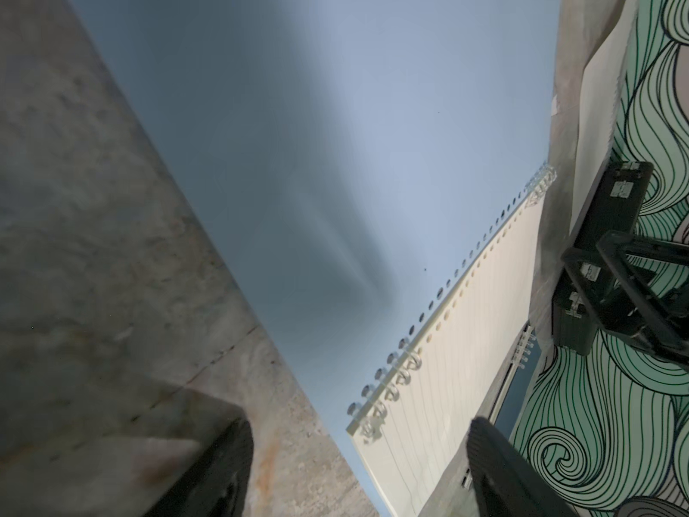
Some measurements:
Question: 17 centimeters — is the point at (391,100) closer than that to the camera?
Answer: yes

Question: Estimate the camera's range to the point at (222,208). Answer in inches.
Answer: 3.0 inches.

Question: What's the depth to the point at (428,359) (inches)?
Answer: Roughly 6.7 inches from the viewpoint.

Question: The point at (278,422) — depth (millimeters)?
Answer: 108 millimeters or so.

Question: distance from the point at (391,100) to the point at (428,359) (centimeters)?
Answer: 13.2 centimeters

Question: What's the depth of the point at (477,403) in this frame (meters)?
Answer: 0.282 meters.

